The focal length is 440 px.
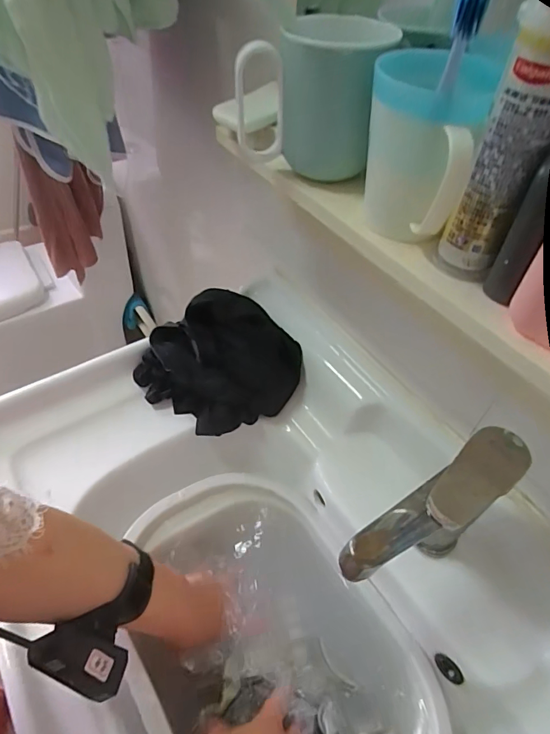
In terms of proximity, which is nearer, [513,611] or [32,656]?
[32,656]

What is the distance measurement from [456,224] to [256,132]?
22.0 cm

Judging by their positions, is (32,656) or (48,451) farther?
(48,451)

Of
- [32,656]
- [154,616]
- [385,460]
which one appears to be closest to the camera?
[32,656]

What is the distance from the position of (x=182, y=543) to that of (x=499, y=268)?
0.421 metres

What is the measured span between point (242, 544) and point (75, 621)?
0.219 metres

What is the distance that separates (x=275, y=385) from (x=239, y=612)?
0.257 meters

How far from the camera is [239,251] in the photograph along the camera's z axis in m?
1.256

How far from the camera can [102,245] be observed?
122.3cm

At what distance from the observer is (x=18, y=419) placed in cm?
53.3

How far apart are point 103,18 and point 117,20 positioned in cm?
1.6

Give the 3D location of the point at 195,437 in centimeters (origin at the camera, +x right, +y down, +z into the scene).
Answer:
(-10.1, 9.0, 56.7)

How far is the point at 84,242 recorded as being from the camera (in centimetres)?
97.9

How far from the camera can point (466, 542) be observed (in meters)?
0.457

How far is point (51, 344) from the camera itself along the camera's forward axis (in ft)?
4.407

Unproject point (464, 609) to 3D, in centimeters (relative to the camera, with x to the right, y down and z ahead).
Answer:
(18.9, 24.2, 44.3)

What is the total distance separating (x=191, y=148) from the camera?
0.972 metres

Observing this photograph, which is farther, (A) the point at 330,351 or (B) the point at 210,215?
(B) the point at 210,215

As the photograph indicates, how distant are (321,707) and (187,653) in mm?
136

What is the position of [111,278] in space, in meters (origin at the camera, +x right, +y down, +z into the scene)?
(-0.483, -0.260, 1.308)

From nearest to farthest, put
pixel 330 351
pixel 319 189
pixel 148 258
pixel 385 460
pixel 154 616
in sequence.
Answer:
pixel 319 189 < pixel 154 616 < pixel 385 460 < pixel 330 351 < pixel 148 258

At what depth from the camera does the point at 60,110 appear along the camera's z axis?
0.476 m

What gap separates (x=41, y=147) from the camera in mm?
600
